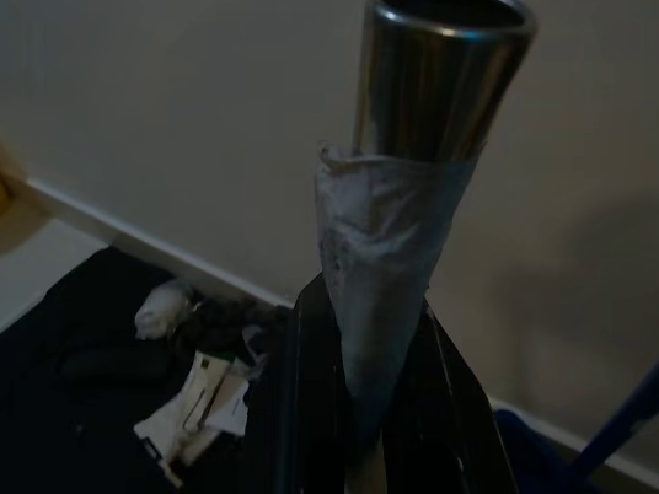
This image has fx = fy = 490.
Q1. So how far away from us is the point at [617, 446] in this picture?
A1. ~39.0 cm

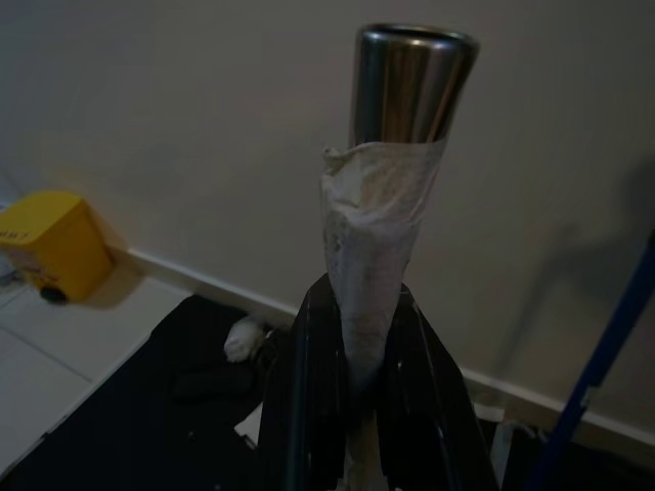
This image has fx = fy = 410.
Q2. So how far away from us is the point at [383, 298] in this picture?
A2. ~6.3 cm

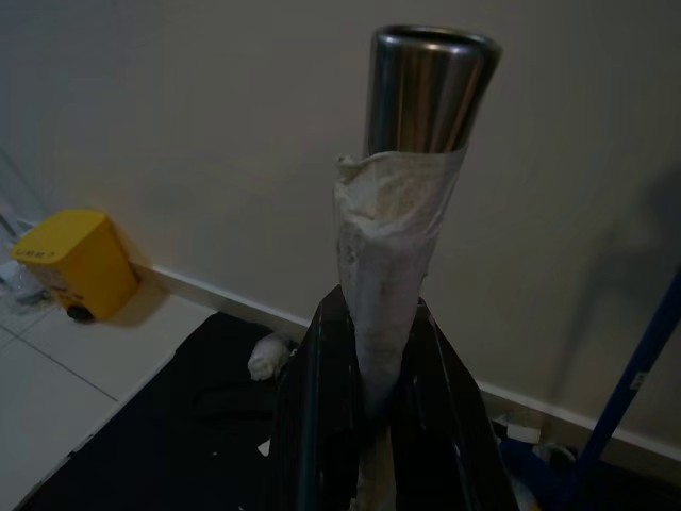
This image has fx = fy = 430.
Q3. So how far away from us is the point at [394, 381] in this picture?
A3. ~6.9 cm

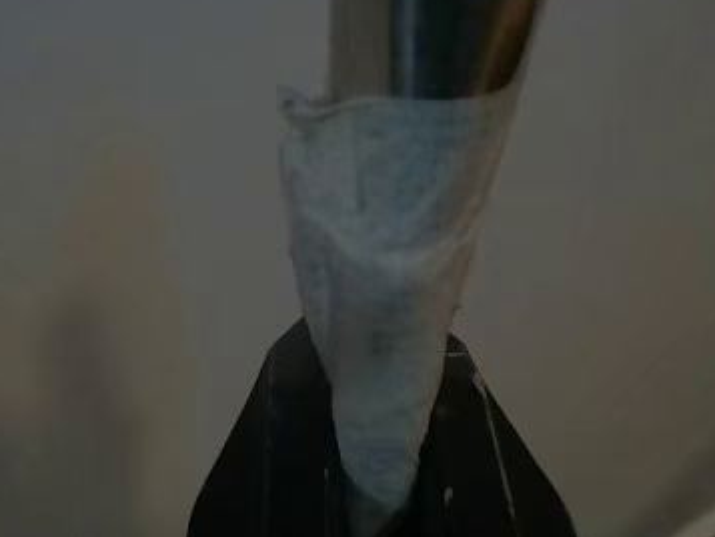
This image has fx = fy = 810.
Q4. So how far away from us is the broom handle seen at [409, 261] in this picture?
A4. ~6.5 cm

